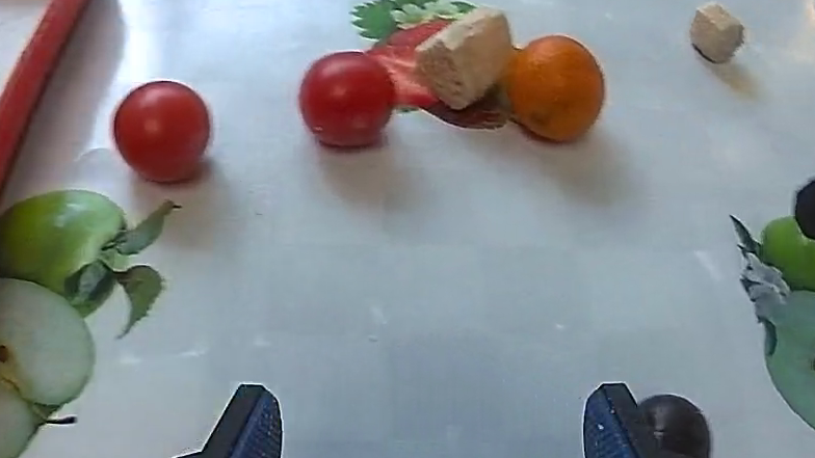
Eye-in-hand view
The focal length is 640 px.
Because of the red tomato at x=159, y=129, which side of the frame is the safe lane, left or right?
right
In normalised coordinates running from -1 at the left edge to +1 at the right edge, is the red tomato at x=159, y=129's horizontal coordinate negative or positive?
negative
